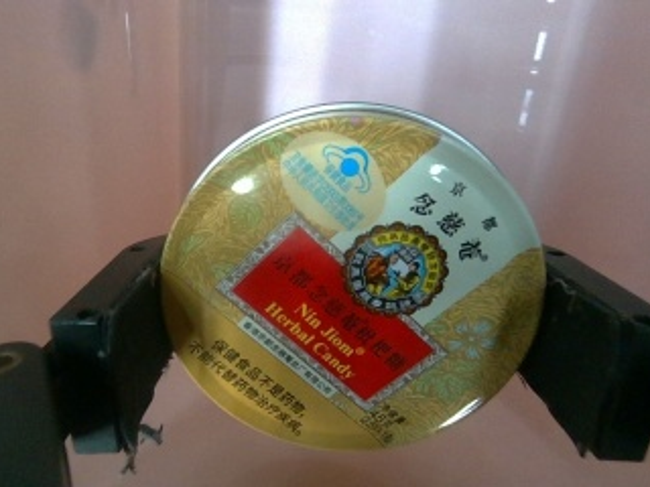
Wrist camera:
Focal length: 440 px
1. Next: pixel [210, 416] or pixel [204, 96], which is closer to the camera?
pixel [204, 96]
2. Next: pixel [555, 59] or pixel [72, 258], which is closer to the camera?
pixel [555, 59]
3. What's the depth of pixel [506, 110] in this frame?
around 16.8 centimeters
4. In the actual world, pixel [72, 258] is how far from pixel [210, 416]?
around 10.4 centimeters
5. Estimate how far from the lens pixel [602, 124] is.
around 16.9 centimeters
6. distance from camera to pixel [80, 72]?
around 16.8 centimeters
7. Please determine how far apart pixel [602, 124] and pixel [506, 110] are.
around 3.5 centimeters
